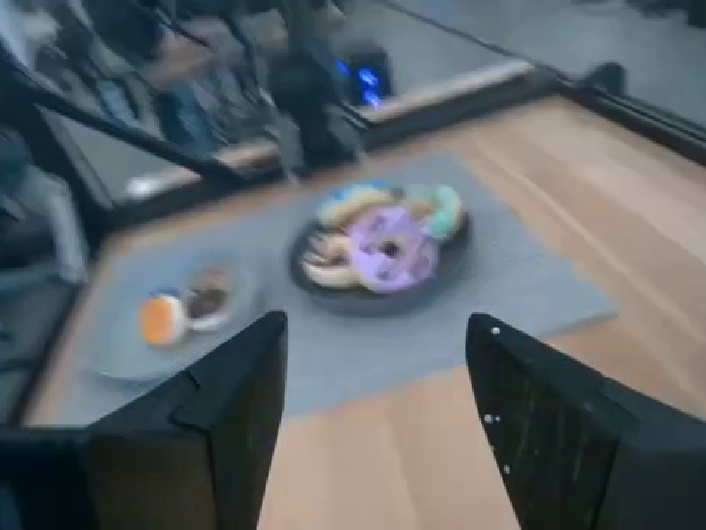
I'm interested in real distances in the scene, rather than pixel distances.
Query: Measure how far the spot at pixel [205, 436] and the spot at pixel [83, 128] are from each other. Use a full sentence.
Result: The spot at pixel [205, 436] and the spot at pixel [83, 128] are 737 millimetres apart.
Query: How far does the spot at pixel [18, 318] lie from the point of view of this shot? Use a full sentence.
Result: From the viewpoint of this photo, the spot at pixel [18, 318] is 578 millimetres away.
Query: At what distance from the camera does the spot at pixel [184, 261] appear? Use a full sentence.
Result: The z-distance from the camera to the spot at pixel [184, 261] is 563 millimetres.
